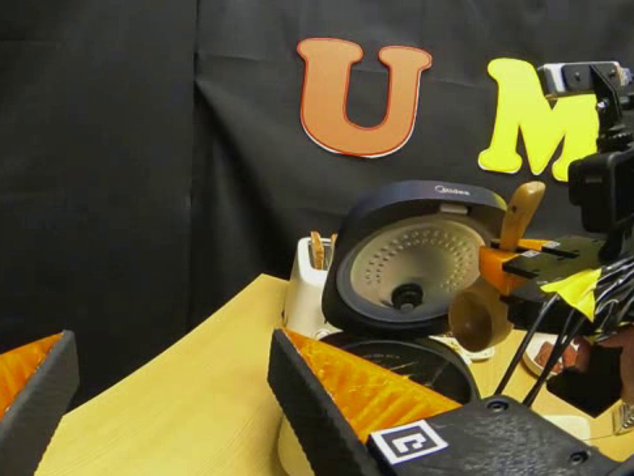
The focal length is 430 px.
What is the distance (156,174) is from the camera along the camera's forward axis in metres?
0.919

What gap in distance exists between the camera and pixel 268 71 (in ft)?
3.043

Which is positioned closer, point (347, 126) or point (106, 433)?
point (106, 433)

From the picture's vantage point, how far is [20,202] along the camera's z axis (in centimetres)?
62.1

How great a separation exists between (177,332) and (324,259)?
669 millimetres

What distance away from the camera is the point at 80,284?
81.5cm

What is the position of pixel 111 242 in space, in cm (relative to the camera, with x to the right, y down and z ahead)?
(-45.7, 2.4, 86.1)

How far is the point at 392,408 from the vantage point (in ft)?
0.353

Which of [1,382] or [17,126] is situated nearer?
[1,382]

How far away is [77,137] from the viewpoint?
69.2 centimetres

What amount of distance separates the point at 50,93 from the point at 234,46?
1.603 feet

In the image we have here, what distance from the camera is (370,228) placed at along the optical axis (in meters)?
0.429

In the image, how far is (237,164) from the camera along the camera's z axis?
1024 mm

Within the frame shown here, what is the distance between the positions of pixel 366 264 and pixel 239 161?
64.1 cm

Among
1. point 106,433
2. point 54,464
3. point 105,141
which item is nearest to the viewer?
point 54,464

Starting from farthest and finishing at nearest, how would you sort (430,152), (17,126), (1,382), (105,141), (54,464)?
(430,152)
(105,141)
(17,126)
(54,464)
(1,382)

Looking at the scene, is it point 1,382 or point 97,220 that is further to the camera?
point 97,220

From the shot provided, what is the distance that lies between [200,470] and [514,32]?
107.4cm

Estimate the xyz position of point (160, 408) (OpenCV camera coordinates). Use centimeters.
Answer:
(-18.6, 27.0, 49.3)

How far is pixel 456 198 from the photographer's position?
0.401 m

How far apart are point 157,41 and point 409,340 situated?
0.849 metres

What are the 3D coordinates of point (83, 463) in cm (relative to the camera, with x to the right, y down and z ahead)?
(-23.0, 31.5, 36.3)

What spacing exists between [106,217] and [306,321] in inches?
19.68
